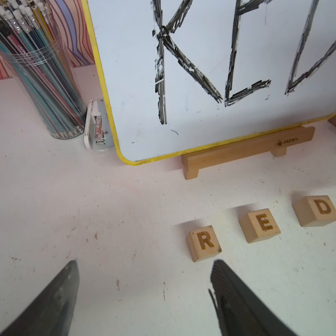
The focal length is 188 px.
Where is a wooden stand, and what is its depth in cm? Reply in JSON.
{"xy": [251, 148], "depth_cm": 26.0}
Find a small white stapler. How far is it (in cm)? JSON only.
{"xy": [94, 124], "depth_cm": 33.9}
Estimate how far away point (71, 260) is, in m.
0.24
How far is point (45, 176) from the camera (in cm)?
30.6
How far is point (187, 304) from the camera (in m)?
0.21
